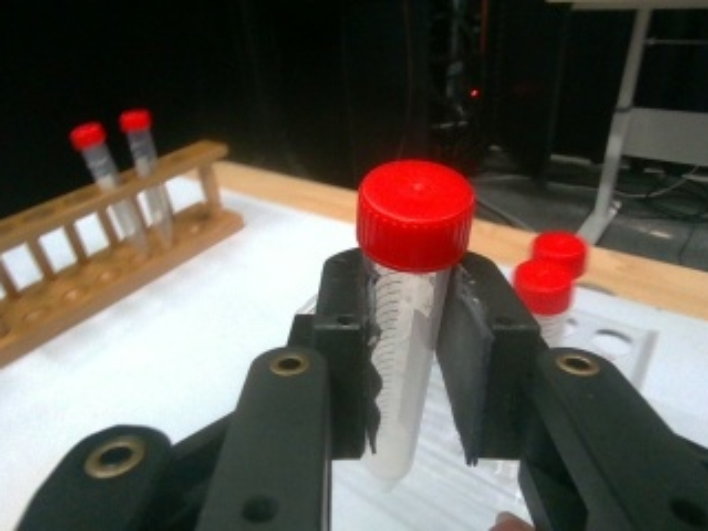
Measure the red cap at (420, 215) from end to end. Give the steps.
Real span ≈ 1.7 cm
Endpoints: (360, 212), (470, 219)
Span in pixels = √((470 - 360)² + (219 - 212)²) = 110 px
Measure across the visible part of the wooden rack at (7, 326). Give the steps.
Real span ≈ 8.9 cm
Endpoints: (65, 196), (107, 303)
Span in pixels = √((107 - 65)² + (303 - 196)²) = 115 px
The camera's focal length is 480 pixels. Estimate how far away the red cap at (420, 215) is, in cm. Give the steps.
Depth = focal length · real span / span in pixels = 480 · 1.7 / 110 = 7.4 cm
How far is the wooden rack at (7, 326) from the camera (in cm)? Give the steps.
Depth = focal length · real span / span in pixels = 480 · 8.9 / 115 = 37.1 cm
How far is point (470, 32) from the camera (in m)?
1.875
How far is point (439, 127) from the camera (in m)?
1.743
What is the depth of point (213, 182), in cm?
46.0
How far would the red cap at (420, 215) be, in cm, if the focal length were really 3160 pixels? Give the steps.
Depth = focal length · real span / span in pixels = 3160 · 1.7 / 110 = 48.8 cm
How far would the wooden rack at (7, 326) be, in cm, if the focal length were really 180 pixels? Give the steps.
Depth = focal length · real span / span in pixels = 180 · 8.9 / 115 = 13.9 cm
